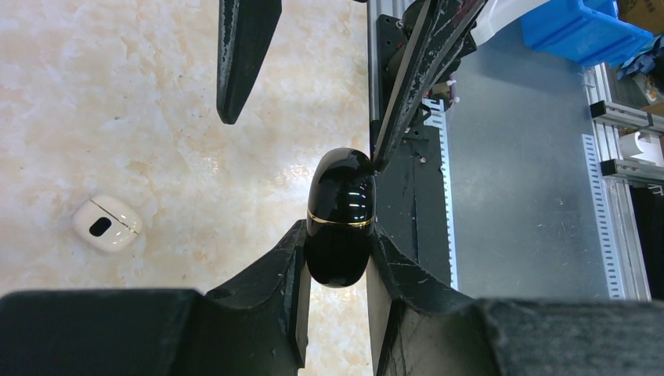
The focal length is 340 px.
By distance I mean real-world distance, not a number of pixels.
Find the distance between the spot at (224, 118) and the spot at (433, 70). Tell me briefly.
approx 7.6 centimeters
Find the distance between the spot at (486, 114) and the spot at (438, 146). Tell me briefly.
approx 13.2 centimeters
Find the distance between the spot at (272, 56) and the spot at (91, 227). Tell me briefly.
approx 28.7 centimeters
